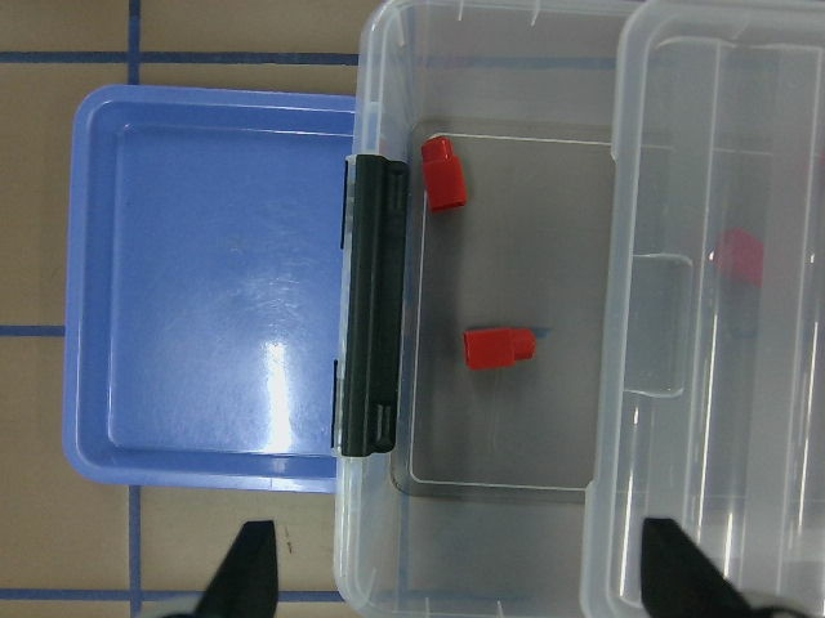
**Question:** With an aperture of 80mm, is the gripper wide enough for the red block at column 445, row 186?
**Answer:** Yes.

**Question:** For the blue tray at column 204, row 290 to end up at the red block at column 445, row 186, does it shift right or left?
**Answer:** Right.

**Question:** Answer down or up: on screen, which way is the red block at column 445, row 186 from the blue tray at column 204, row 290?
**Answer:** Up.

